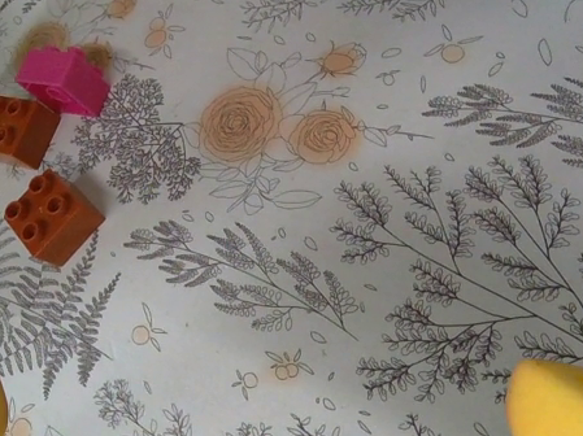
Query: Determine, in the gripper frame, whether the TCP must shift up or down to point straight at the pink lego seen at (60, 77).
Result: up
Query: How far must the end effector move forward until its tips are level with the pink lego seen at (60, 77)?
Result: about 17.5 cm
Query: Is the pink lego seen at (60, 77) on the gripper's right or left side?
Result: left
